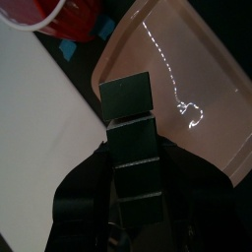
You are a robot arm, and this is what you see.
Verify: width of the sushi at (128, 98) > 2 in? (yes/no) No.
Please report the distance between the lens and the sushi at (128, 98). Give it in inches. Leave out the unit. 4.0
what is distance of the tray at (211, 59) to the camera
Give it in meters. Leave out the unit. 0.207
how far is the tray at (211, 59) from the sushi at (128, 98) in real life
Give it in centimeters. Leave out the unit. 16.4
